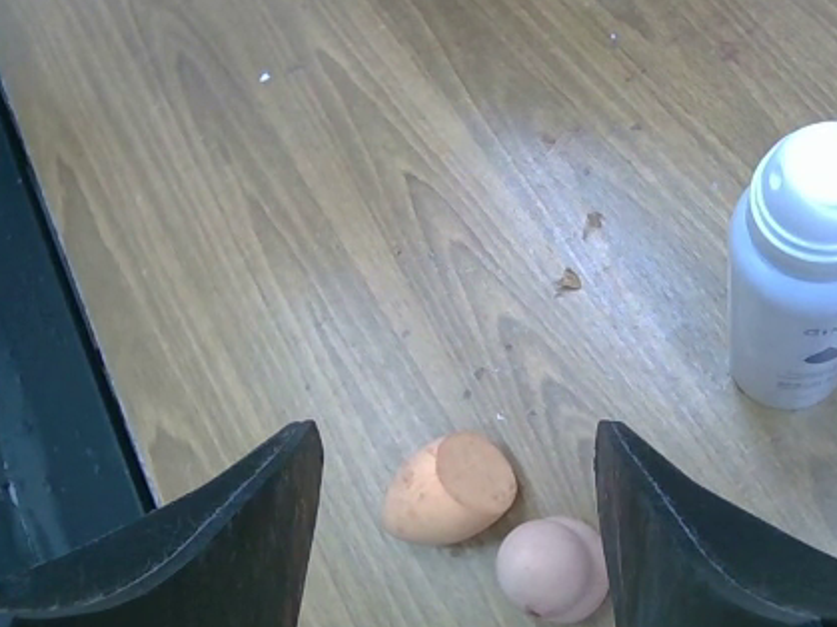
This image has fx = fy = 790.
Prompt: Turned a quarter turn counterclockwise, would the white bottle at pixel column 822, row 224 sit above the peach egg-shaped sponge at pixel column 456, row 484 in the picture?
Response: yes

Prompt: In a depth image where larger numbers mean farther from the camera, which would have the larger value, the white bottle at pixel column 822, row 224 or the peach egg-shaped sponge?
Response: the peach egg-shaped sponge

Prompt: If a sonar at the camera pinged, whose echo would come back last, the white bottle at pixel column 822, row 224 or the peach egg-shaped sponge?
Response: the peach egg-shaped sponge

Prompt: Moving sideways, through which edge could the white bottle at pixel column 822, row 224 leave the frame only after the longer trip: right or left?
Response: left

